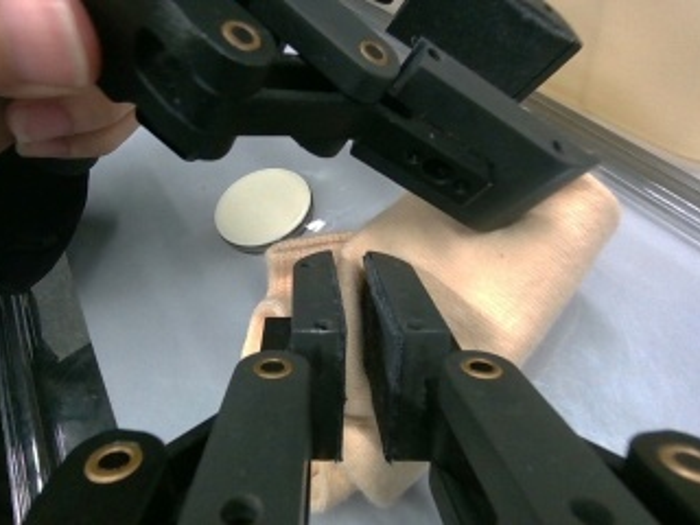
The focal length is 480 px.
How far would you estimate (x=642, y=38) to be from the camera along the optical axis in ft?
0.445

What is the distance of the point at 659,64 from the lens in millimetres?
136

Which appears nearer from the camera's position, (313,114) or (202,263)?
(313,114)

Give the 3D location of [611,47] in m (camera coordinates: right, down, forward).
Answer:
(0.075, -0.062, 0.144)

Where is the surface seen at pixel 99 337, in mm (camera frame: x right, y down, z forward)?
(-83, 25, 150)

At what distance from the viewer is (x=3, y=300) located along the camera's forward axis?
16.2cm

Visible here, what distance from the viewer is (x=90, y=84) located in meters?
0.068

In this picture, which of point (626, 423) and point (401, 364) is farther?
point (626, 423)

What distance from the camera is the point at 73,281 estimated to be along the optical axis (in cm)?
16.6

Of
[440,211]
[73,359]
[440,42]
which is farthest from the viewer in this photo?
[73,359]

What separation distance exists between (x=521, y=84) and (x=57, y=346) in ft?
0.528

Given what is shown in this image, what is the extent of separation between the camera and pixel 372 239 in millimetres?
94

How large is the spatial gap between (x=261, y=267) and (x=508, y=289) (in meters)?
0.091

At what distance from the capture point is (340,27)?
0.237 ft

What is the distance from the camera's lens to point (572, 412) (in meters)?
0.115

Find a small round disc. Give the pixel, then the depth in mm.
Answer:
[263,208], 164 mm
